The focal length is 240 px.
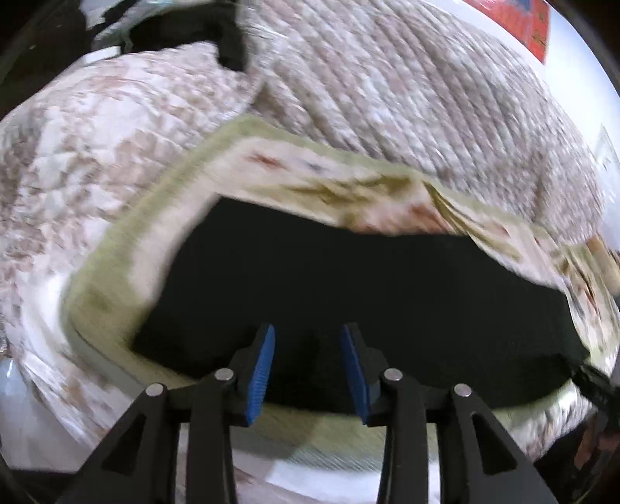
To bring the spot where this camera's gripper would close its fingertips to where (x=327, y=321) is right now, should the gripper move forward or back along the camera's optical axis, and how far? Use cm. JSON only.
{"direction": "forward", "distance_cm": 2.2}

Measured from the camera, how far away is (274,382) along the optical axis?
125mm

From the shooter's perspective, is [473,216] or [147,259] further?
[473,216]

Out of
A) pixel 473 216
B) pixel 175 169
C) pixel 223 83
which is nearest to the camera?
pixel 175 169

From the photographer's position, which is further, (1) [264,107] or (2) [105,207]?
(1) [264,107]

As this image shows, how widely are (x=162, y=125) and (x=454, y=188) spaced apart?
1.998 ft

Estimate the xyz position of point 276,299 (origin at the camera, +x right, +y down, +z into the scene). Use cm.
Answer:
(-2.0, 2.3, 16.1)

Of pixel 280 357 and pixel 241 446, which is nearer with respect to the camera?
pixel 241 446

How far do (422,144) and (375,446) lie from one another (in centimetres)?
55.1

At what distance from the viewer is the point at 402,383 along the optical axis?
0.228ft

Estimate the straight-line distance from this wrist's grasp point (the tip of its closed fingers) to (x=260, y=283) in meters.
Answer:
0.05

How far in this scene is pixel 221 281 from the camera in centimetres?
16.1

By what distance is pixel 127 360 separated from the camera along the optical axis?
10.6 cm

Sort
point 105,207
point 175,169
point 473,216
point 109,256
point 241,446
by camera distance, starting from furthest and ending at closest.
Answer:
point 473,216, point 175,169, point 105,207, point 109,256, point 241,446

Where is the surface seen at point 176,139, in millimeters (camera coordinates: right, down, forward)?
(-164, -161, 239)

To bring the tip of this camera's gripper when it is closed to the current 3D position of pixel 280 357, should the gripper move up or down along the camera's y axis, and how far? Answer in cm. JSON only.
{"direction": "down", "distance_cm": 2.0}

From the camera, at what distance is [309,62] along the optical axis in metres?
0.35

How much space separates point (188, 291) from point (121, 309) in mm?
53

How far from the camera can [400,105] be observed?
0.40 m

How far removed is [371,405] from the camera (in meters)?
0.07

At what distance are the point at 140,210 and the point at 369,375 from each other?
222mm

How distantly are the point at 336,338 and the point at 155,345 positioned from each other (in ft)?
0.38

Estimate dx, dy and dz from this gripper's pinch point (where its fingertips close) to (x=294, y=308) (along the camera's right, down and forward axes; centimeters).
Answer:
(-0.8, -0.6, 2.7)

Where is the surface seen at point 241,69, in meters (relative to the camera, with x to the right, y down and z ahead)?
(-0.132, -0.402, 0.350)

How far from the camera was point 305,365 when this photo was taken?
5.33 inches

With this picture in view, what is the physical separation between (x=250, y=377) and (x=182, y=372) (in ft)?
0.22

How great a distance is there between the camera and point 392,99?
0.39 m
